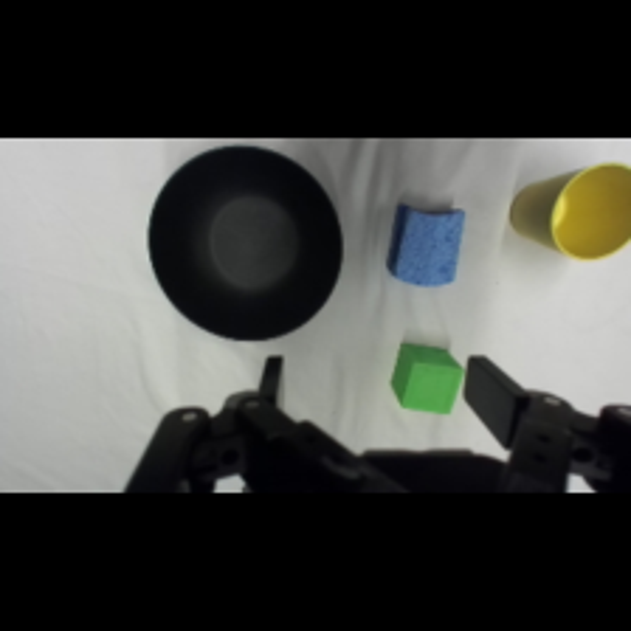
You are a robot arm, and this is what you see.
pixel of the bowl:
(246, 243)
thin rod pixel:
thin rod not visible
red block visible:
false
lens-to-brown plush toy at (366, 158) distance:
not visible
Distance (point (111, 209), the green block at (426, 378)):
37.8 centimetres
